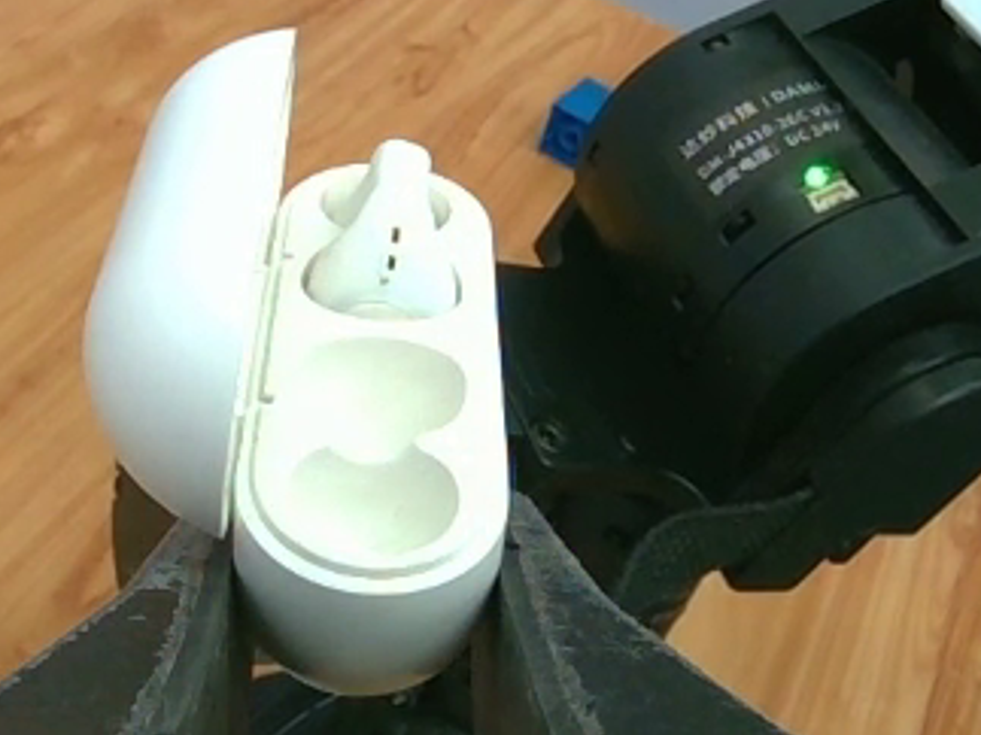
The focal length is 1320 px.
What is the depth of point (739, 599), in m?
0.530
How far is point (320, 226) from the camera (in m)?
0.133
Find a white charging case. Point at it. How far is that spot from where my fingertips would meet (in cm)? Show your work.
Where the fingertips would meet: pixel (369, 512), depth: about 14.9 cm
White charging case: pixel (299, 420), depth: about 11.6 cm
Forward = object depth - fingertip depth = 11.6 - 14.9 = -3.3 cm
Right of the fingertips: about -0.6 cm
Down from the fingertips: about -1.2 cm
Straight-line distance = sqrt(forward^2 + right^2 + down^2) = sqrt((-3.3)^2 + (-0.6)^2 + (-1.2)^2) = 3.6 cm
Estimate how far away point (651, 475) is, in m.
0.219
